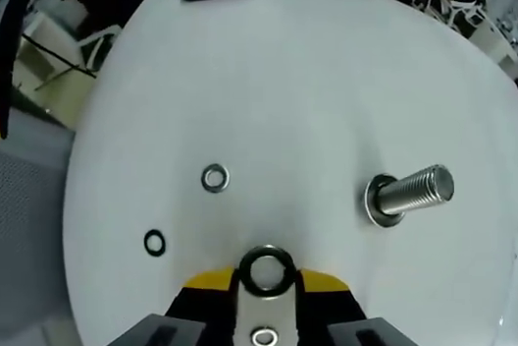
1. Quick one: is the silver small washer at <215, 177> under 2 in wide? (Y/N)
Y
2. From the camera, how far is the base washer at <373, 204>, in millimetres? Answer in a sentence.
Measured from the camera, the base washer at <373, 204> is 115 mm away.
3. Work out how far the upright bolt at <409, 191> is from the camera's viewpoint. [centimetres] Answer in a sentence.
The upright bolt at <409, 191> lies at roughly 8.4 cm from the camera.
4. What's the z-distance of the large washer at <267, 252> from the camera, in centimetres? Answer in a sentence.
Looking through the camera, the large washer at <267, 252> is about 12.2 cm away.
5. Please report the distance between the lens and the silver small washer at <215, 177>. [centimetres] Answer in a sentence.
The range from the camera to the silver small washer at <215, 177> is 13.6 cm.
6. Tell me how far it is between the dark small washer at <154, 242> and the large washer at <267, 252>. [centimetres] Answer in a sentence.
Between the dark small washer at <154, 242> and the large washer at <267, 252>, the distance is 7.7 cm.
